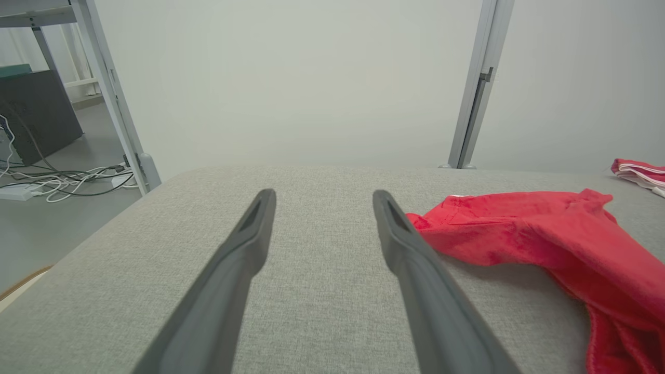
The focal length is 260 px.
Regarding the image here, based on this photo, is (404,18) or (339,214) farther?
(404,18)

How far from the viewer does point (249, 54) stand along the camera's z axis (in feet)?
2.183

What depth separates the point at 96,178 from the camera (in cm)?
130.4

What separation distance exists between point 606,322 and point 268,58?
2.432ft

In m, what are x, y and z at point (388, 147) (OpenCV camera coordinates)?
(0.167, -0.089, 0.739)

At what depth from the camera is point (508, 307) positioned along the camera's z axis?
0.667 ft

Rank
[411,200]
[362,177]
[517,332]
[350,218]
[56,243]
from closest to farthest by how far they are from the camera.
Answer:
1. [517,332]
2. [350,218]
3. [411,200]
4. [362,177]
5. [56,243]

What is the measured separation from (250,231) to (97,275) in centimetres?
28.8

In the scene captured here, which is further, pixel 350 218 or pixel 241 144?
pixel 241 144

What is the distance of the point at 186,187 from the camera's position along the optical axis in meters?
0.416

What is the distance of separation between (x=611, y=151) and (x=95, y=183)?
2089 millimetres

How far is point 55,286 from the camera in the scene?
9.53 inches

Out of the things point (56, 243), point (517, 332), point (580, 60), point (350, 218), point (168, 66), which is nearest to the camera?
point (517, 332)

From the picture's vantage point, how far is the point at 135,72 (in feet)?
2.386

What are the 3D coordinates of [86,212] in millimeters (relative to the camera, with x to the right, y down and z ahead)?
(-1083, 156, 1091)

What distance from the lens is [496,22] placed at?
1.877ft

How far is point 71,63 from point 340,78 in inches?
127.48

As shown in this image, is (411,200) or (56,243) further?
(56,243)

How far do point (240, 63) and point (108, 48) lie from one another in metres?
0.404

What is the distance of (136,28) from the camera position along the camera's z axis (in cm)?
66.7

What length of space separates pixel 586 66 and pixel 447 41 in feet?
1.142

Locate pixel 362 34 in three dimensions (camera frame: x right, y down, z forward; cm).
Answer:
(7.6, -34.7, 61.2)

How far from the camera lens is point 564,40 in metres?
0.570
